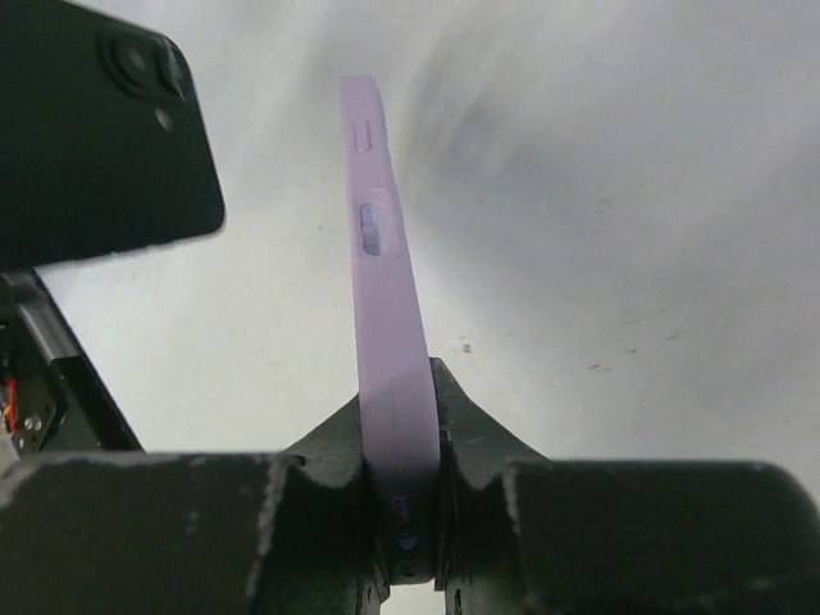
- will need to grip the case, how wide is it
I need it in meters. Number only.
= 0.012
